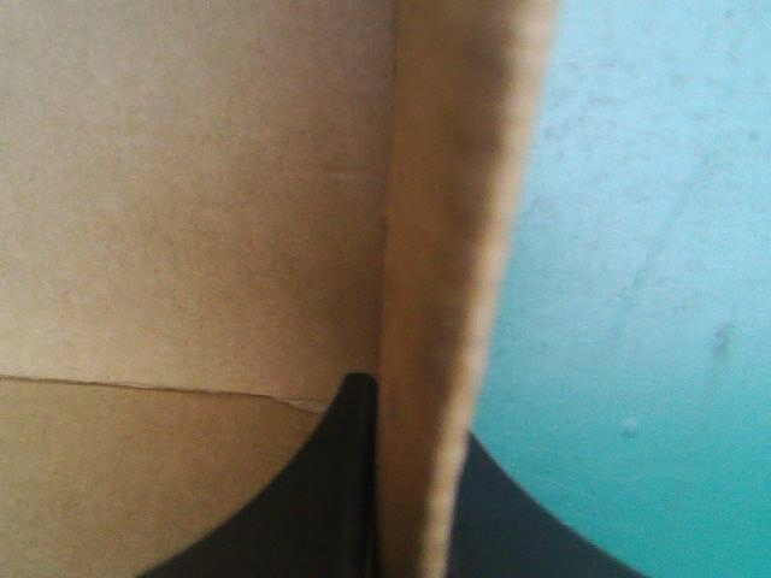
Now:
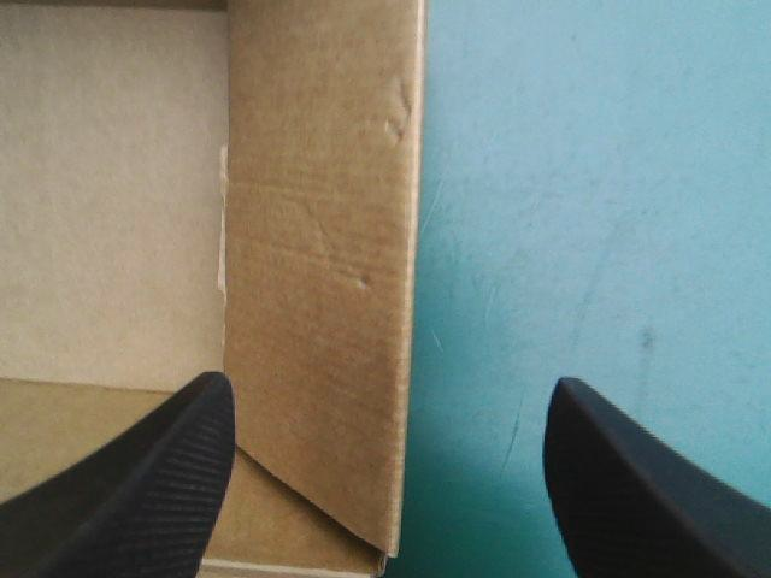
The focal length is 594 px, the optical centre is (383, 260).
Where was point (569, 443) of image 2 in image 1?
on the gripper
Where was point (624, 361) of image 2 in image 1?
[683, 373]
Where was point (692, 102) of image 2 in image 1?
out of view
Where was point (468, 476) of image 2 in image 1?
hidden
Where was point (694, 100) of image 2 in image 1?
out of view
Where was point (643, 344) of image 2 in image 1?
[716, 349]
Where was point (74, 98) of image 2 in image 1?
out of view
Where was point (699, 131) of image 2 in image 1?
out of view
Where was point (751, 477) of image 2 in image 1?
out of view
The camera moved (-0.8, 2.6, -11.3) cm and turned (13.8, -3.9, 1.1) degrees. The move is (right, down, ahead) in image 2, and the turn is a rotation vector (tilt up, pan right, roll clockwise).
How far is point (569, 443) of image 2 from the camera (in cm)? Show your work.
Same point in image 1: it moves with the camera, so can't triangulate
Depth by eye ≈ 10.8 cm
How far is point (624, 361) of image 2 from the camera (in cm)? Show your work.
Same point in image 1: (683, 373)
Lens distortion: small
Corrected for the turn = (683, 373) rotated by (-13.8, 3.9, -1.1) degrees = (767, 533)
Parallax in y = 533 − 361 = 172 px
Pixels from centre = 533 − 260 = 273 px
Depth = (focal length × move down − pixels from centre × move ahead) / parallax = (594 × 2.6 − 273 × (-11.3)) / 172 = (1544.4 − (-3084.9)) / 172 = 4629.3 / 172 = 26.9 cm
